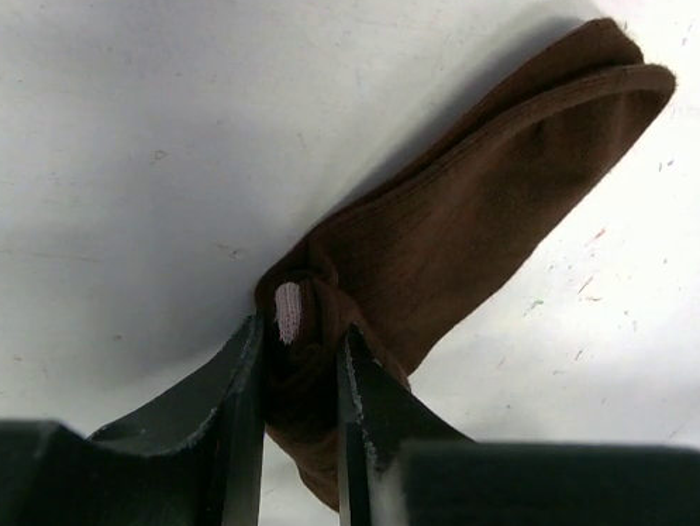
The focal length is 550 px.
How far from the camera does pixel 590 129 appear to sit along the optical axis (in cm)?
16.9

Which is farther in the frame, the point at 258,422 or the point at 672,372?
the point at 672,372

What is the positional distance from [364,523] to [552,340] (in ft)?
0.81

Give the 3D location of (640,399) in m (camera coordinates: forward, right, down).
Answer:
(0.371, 0.193, 0.091)

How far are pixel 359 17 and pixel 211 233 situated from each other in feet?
0.20

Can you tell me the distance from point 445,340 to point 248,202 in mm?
109

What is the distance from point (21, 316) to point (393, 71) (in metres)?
0.10

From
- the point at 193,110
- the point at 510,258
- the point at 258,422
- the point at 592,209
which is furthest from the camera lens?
the point at 592,209

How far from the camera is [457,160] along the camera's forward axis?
0.15m

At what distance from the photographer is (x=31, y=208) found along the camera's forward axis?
0.357 ft

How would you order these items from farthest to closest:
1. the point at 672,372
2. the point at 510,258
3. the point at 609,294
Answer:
the point at 672,372 > the point at 609,294 > the point at 510,258

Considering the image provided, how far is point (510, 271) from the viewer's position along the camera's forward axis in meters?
0.20

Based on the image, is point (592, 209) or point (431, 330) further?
point (592, 209)

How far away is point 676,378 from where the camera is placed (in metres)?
0.39

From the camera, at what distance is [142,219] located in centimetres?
12.3

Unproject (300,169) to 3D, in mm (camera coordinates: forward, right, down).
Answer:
(139, -12, -23)

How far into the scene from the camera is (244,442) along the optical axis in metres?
0.07

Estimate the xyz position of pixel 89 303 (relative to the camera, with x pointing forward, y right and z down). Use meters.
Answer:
(0.127, -0.061, 0.010)

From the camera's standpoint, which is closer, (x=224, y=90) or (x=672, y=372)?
(x=224, y=90)

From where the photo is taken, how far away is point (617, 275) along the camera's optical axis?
261mm

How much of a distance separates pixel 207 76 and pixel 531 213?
0.11 m

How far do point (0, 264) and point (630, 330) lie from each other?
0.30 metres

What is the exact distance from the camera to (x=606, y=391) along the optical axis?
1.083ft
